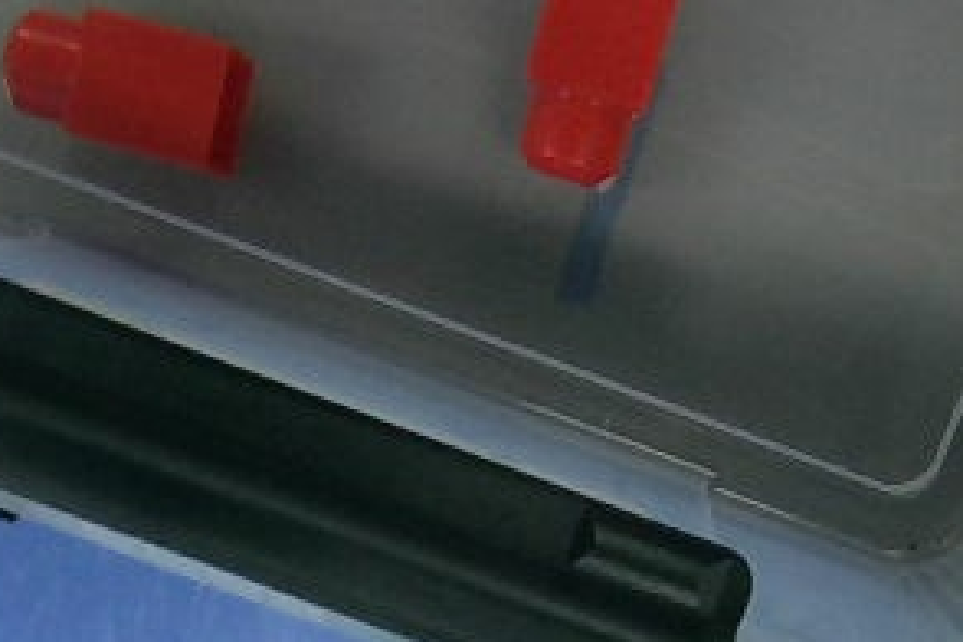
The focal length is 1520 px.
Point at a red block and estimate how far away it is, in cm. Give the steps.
Pixel: (158, 90)
Opposite edges: (4, 50), (245, 114)
Apparent size = sqrt((245 - 4)**2 + (114 - 50)**2) = 249 px
Real size ~ 6.0 cm
Distance = focal length * real size / apparent size = 1520 * 6.0 / 249 = 36.6 cm
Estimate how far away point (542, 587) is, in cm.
24.2
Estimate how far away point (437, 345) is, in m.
0.41
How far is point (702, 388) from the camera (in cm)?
41.0
